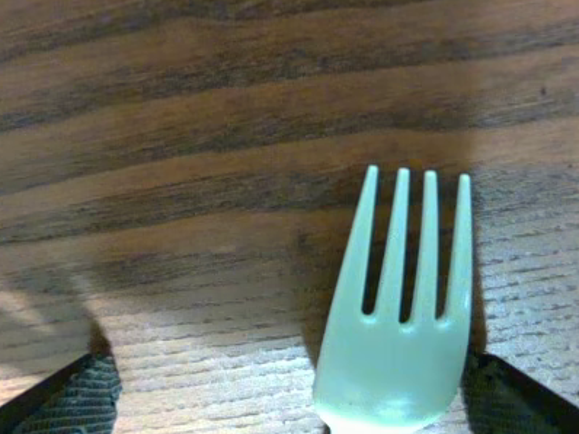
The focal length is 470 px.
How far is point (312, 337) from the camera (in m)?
0.093
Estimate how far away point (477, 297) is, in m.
0.090
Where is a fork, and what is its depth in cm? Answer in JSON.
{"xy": [390, 361], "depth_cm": 8.0}
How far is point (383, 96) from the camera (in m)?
0.073
